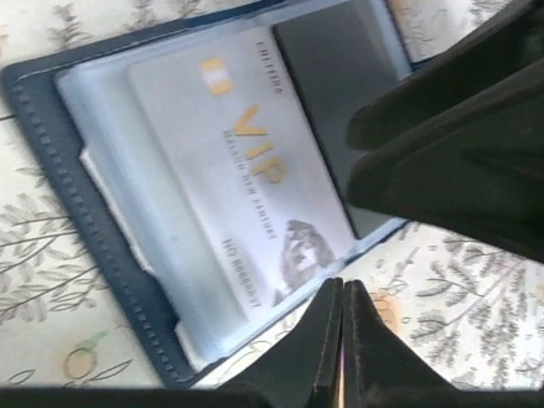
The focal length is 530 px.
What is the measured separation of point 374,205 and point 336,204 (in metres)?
0.050

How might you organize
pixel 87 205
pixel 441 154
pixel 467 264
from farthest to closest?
1. pixel 467 264
2. pixel 87 205
3. pixel 441 154

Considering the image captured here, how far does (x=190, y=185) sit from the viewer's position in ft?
0.551

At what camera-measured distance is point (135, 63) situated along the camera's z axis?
16.3 centimetres

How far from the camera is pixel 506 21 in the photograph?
159mm

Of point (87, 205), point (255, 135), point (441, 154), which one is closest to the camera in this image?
point (441, 154)

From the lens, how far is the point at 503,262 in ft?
0.906

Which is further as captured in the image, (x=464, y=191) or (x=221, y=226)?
(x=221, y=226)

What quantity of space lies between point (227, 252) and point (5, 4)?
91mm

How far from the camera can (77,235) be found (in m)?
0.160

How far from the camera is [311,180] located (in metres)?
0.193

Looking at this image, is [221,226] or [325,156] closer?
[221,226]

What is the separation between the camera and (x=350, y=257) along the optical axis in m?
0.204

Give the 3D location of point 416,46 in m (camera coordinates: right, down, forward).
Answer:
(0.069, -0.075, 0.248)

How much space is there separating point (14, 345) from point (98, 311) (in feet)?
0.072

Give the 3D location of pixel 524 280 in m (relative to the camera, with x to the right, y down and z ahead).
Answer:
(0.145, 0.044, 0.286)

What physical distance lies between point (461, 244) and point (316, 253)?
0.101 meters

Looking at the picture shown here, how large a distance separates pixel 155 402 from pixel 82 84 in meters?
0.136

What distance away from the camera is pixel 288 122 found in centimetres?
18.9

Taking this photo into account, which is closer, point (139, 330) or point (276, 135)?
point (139, 330)

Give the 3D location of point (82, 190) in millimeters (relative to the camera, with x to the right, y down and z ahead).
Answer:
(-52, -4, 158)

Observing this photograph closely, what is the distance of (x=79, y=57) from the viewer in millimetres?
159

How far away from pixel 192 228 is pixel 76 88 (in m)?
0.050
